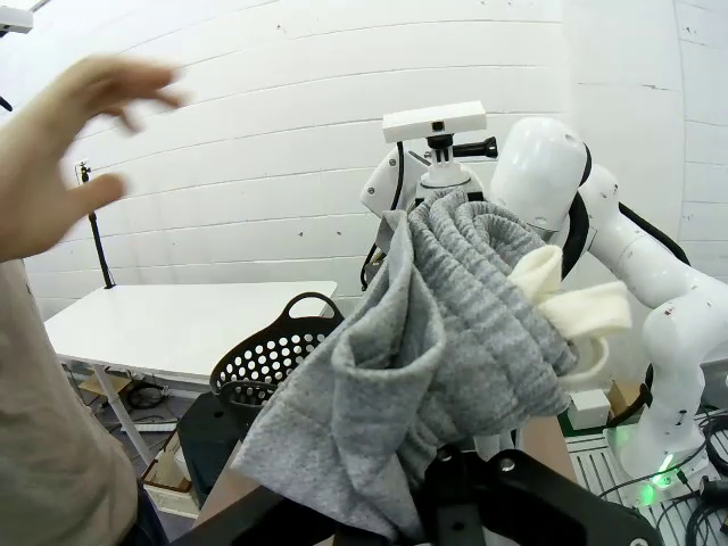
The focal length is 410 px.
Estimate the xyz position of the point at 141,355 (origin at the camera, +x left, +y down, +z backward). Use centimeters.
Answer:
(61.5, 21.6, -102.2)

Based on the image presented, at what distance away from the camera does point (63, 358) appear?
41.42 inches

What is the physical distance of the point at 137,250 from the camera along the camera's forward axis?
1878 millimetres

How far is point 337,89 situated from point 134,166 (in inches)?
40.87

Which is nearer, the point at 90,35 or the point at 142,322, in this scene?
the point at 142,322

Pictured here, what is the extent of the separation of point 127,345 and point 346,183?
1051 mm

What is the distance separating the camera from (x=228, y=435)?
1.124m

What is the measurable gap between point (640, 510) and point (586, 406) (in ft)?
3.243

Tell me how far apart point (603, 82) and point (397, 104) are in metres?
0.907

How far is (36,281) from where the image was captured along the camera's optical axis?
6.769 ft

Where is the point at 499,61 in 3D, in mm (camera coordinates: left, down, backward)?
(-568, -889, -1467)

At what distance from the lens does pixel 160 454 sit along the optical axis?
1584mm

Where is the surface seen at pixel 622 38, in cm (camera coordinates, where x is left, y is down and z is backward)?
(-113.4, -104.3, -130.8)

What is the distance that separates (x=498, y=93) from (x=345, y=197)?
78.0 centimetres

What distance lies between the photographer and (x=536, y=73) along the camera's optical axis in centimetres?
146.1

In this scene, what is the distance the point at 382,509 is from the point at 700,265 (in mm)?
2270

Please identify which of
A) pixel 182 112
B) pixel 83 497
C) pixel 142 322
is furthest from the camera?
pixel 182 112

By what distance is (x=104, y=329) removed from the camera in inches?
46.72

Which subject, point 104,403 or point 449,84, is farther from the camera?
point 104,403

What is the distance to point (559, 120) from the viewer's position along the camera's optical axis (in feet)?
4.946

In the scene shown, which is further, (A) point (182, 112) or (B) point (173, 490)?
(A) point (182, 112)

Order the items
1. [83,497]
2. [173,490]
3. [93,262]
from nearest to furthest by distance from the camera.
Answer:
1. [83,497]
2. [173,490]
3. [93,262]

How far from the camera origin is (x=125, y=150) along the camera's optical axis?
5.610ft
